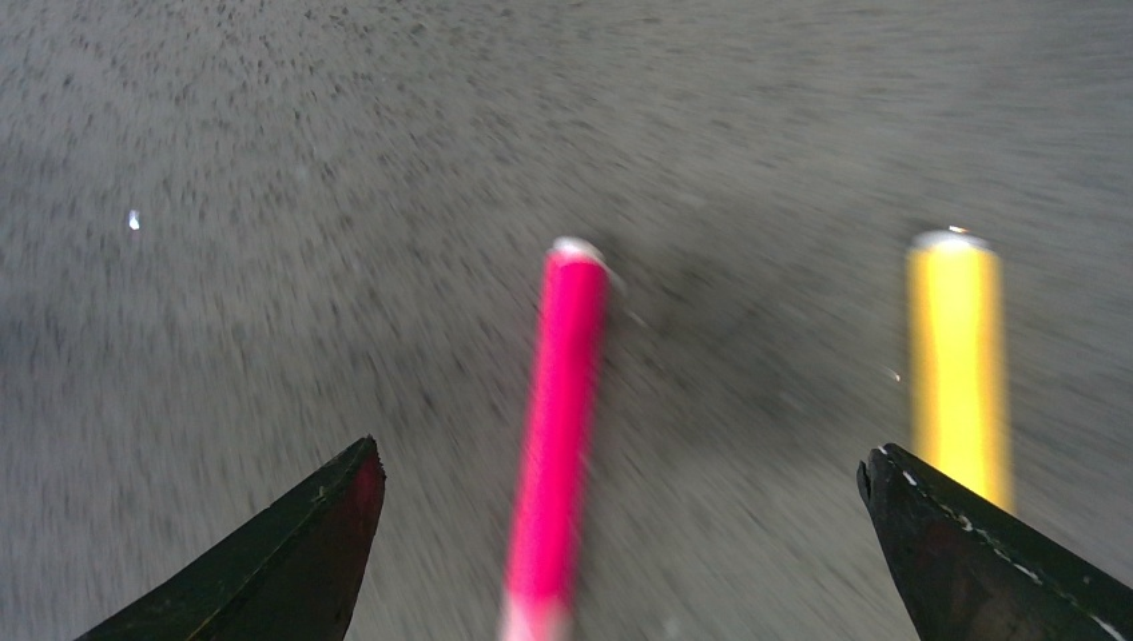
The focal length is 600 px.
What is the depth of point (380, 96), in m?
0.197
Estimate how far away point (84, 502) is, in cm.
17.4
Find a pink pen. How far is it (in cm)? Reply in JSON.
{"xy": [552, 464], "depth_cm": 16.0}
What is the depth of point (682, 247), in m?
0.175
